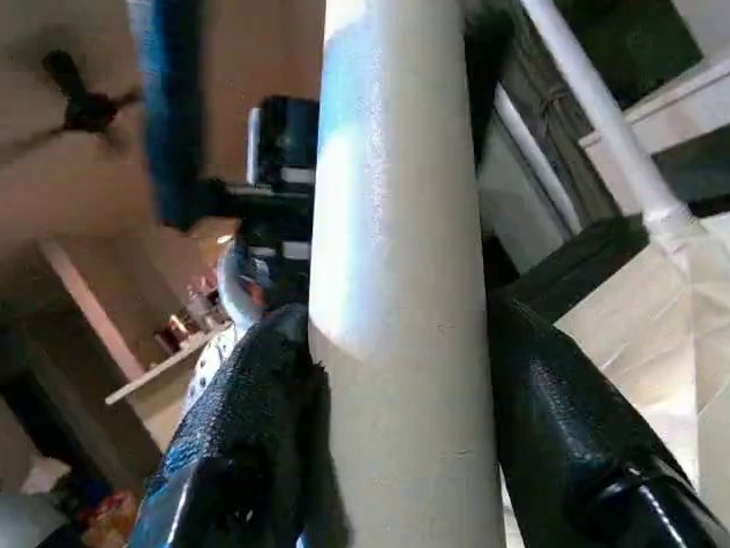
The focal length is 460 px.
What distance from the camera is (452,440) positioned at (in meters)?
0.08

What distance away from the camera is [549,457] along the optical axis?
0.07m

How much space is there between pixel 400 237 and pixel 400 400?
3.1 centimetres

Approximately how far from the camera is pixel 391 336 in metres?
0.08

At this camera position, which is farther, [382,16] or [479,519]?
[382,16]

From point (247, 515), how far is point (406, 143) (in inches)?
2.95

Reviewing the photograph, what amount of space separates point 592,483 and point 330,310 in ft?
0.17

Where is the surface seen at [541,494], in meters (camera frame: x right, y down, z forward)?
(0.027, 0.034, 0.070)

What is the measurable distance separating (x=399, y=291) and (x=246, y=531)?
4.6 centimetres

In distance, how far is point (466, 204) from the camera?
3.83 inches

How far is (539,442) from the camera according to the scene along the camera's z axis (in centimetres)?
7.2

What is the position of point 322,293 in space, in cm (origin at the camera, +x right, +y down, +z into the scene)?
(-0.9, 0.4, 9.2)

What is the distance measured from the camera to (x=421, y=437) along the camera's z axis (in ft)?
0.26

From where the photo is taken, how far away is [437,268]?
0.09m

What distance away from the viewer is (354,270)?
0.09 meters

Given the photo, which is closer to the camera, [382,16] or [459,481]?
[459,481]

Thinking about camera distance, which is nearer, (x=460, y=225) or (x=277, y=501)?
(x=277, y=501)

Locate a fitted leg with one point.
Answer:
[595,112]
